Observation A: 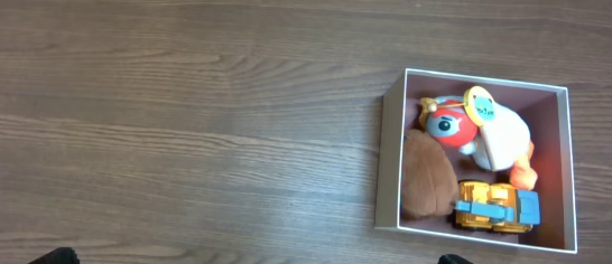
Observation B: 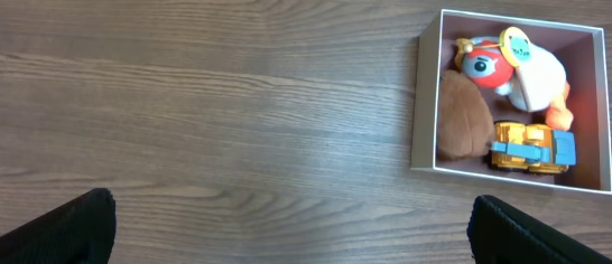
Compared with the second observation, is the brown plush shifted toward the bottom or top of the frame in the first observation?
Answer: Bottom.
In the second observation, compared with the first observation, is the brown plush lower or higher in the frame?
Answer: Higher.
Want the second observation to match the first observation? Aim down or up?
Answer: Up.
